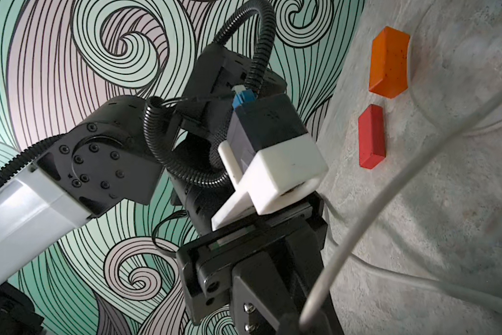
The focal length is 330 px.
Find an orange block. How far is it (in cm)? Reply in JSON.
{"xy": [389, 45], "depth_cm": 32.7}
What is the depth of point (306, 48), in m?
0.565
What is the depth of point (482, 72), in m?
0.228
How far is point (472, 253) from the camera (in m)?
0.205
